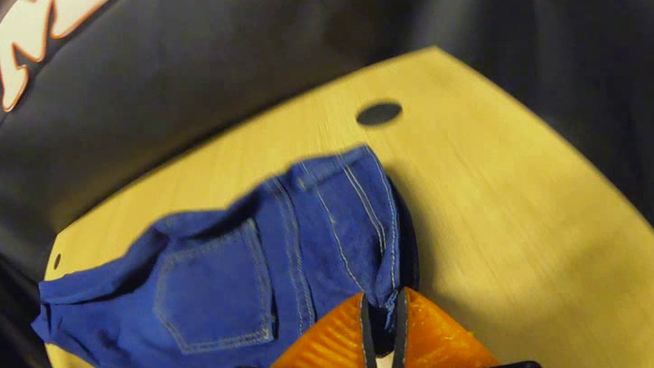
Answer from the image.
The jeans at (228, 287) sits 20.2cm from the camera.
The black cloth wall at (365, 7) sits 36.7cm from the camera.
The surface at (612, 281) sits 10.4cm from the camera.
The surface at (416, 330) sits 9.7cm from the camera.
